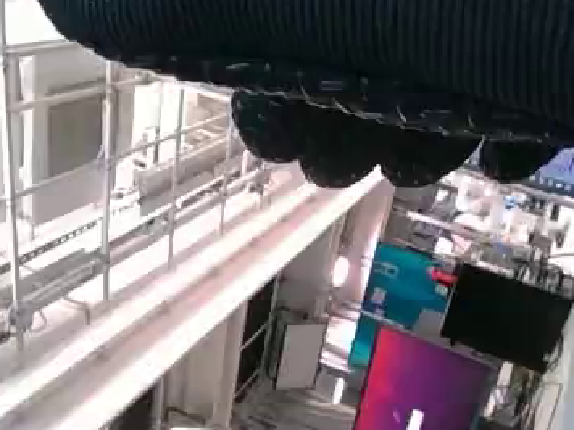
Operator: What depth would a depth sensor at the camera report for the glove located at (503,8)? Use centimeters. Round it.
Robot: About 6 centimetres from the camera.
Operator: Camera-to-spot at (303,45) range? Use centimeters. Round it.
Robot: I'd estimate 7 centimetres.
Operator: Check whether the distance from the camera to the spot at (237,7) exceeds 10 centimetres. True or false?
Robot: false
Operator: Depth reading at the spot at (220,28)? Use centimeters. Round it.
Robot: It's roughly 7 centimetres from the lens.
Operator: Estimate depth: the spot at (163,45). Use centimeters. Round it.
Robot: I'd say 8 centimetres.
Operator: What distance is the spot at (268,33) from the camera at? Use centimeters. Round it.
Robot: Roughly 7 centimetres from the viewpoint.
